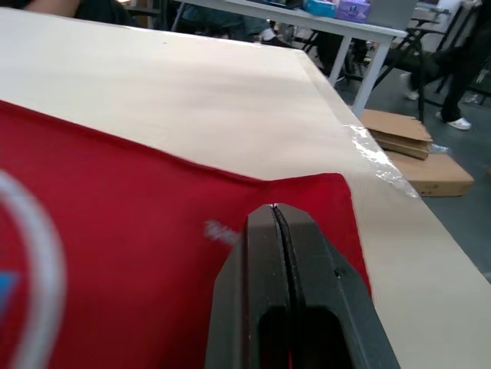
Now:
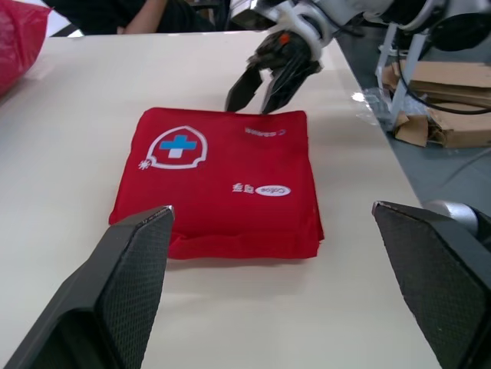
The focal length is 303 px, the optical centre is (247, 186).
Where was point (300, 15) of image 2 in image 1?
out of view
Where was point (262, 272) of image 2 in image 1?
out of view
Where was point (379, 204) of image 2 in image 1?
on the gripper
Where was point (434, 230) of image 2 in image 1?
on the gripper
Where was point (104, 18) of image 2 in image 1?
out of view
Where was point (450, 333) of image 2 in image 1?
on the gripper
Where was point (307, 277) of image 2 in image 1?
out of view
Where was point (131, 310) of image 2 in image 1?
on the gripper
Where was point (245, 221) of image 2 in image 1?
out of view
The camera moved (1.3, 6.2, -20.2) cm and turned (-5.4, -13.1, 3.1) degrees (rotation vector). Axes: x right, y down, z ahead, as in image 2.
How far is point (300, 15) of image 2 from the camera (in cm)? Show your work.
Match in image 1: out of view, so can't triangulate
Depth by eye ≈ 31.4 cm
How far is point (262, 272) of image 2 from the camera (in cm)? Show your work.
Match in image 1: out of view, so can't triangulate
Depth by eye ≈ 26.3 cm
